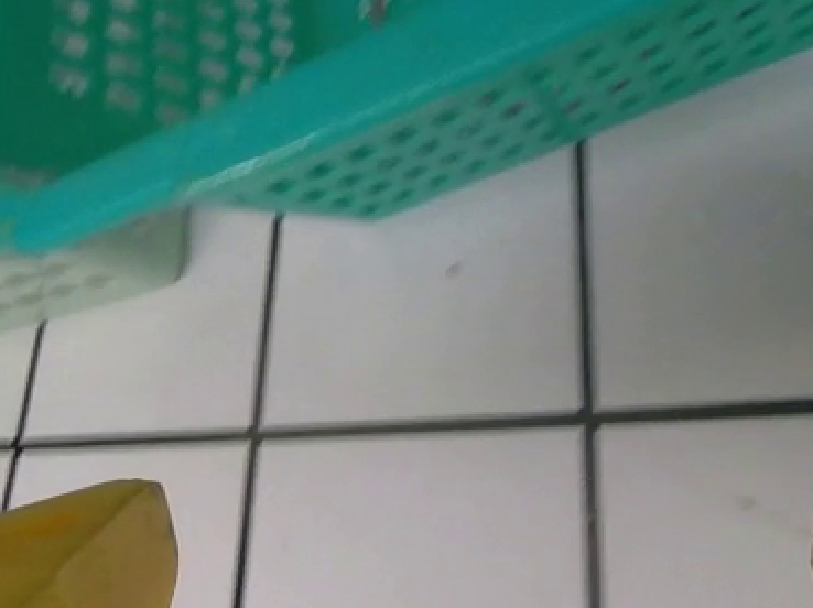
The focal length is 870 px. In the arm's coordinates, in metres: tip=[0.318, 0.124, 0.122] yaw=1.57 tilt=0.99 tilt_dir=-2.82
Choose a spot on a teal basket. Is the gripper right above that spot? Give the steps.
Teal basket: at (168, 42)
Going straight down, the gripper lands at: (721, 568)
Gap right in the image ~ -0.112 m
Gap up in the image ~ 0.129 m
Image right, in the arm's axes = (cos(yaw), sin(yaw)) = (cos(1.57), sin(1.57)) = (0.001, 1.000)
Image up, in the arm's axes = (-sin(yaw), cos(yaw)) = (-1.000, 0.001)
Move = gap right * image right + gap up * image up = -0.112 * (0.001, 1.000) + 0.129 * (-1.000, 0.001) = (-0.129, -0.112) m
Goal = tip + move = (0.318, 0.124) + (-0.129, -0.112) = (0.189, 0.012) m
Distance to move = sqrt((-0.129)**2 + (-0.112)**2) = 0.171 m
Lined up (within 0.02 m)? 0.171 >= 0.02, so no
